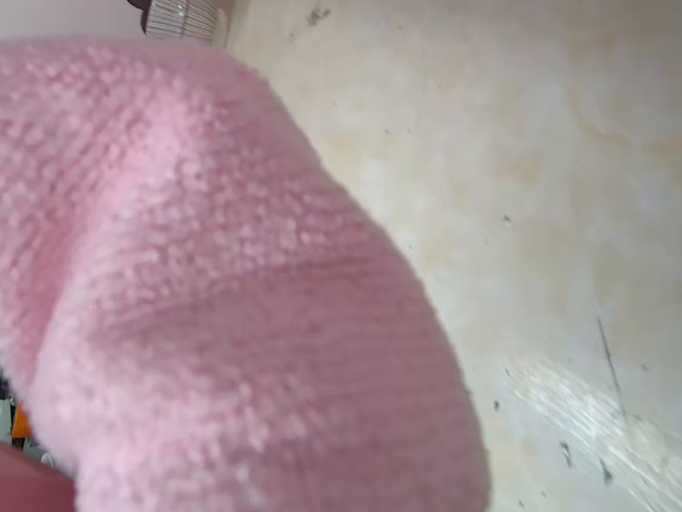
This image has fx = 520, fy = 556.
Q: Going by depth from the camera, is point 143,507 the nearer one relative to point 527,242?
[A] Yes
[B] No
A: A
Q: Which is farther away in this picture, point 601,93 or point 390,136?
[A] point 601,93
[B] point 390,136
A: B
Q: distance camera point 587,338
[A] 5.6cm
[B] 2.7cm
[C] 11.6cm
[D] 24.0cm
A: D
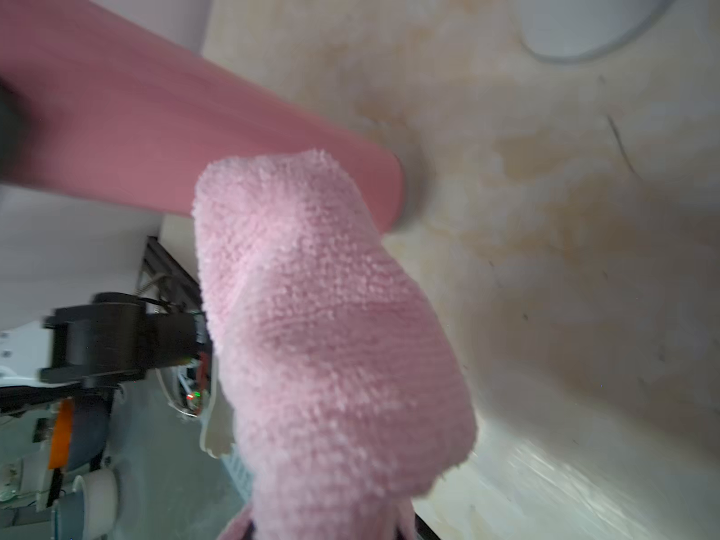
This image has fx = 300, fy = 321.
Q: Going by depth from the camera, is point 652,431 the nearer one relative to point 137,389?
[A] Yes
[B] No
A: A
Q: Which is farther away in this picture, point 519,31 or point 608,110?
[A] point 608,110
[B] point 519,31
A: B
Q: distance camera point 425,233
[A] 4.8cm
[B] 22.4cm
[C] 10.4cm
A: B
